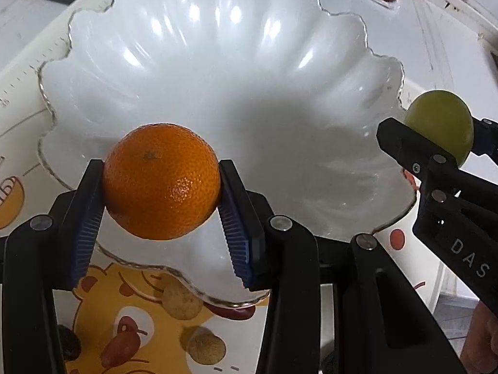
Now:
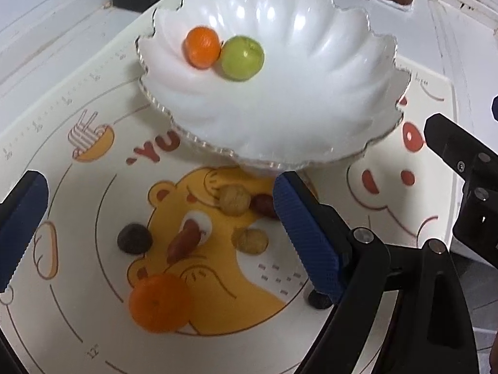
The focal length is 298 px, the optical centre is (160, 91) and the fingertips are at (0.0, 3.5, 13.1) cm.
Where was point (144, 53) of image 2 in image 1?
[49, 86]
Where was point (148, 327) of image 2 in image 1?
out of view
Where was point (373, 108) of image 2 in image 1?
[368, 153]
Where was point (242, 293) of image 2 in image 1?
out of view
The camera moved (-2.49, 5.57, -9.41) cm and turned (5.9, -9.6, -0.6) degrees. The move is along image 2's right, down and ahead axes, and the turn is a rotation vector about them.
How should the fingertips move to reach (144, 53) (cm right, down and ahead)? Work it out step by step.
Same point in image 1: (49, 86)
Lens distortion: small
Corrected for the turn = (49, 86) rotated by (-5.9, 9.6, 0.6) degrees = (103, 115)
Parallax in y = 115 - 53 = 62 px
Pixels from centre = 115 - 91 = 24 px
Depth = (focal length × move down - pixels from centre × move ahead) / parallax = (298 × 5.57 - 24 × (-9.41)) / 62 = (1659.86 - (-225.84)) / 62 = 1885.7 / 62 = 30.4 cm
Right of the camera = (x - centre x) × depth / focal length = (144 - 160) × 30.4 / 298 = -1.6 cm
Down from the camera = (y - centre y) × depth / focal length = (53 - 91) × 30.4 / 298 = -3.9 cm
From the fingertips = (right, down, depth) - fingertips = (-1.6, -3.9, 30.4) - (0.0, 3.5, 13.1) = (-1.6, -7.4, 17.3) cm
Is that point where the fingertips would close? no
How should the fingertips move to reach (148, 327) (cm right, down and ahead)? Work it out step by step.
Same point in image 1: out of view, so can't triangulate
Depth ≈ 15.3 cm
Right of the camera ≈ -0.8 cm
Down from the camera ≈ 15.7 cm
From the fingertips = (right, down, depth) - fingertips = (-0.8, 15.7, 15.3) - (0.0, 3.5, 13.1) = (-0.8, 12.2, 2.2) cm
Is that point where the fingertips would close? no
